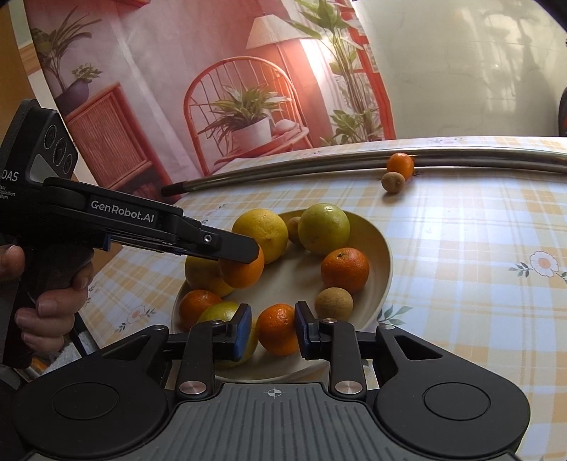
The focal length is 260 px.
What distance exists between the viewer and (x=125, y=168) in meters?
0.69

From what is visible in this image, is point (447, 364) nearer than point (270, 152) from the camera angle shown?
Yes

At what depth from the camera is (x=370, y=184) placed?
331 mm

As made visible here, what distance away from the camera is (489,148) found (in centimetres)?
23.3

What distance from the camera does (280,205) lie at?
379mm

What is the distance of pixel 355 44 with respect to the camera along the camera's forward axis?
2.769 feet

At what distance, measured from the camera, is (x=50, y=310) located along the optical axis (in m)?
0.14

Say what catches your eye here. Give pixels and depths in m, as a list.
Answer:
- metal rod (461, 154): 0.261 m
- loose mandarin (400, 165): 0.291 m
- cream bowl (388, 259): 0.179 m
- small brown fruit (333, 303): 0.172 m
- green citrus (323, 229): 0.223 m

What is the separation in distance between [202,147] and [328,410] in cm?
85.0

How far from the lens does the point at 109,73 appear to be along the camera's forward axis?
54.7cm

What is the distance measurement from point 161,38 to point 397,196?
0.82m

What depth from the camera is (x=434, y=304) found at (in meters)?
0.16

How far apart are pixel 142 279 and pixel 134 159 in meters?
0.51

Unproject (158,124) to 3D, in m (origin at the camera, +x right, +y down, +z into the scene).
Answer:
(-0.346, -0.376, 0.688)

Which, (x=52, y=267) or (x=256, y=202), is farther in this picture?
(x=256, y=202)

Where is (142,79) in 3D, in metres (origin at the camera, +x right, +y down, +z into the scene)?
(-0.390, -0.507, 0.605)

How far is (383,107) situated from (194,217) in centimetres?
104.1

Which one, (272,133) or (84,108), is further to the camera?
(272,133)
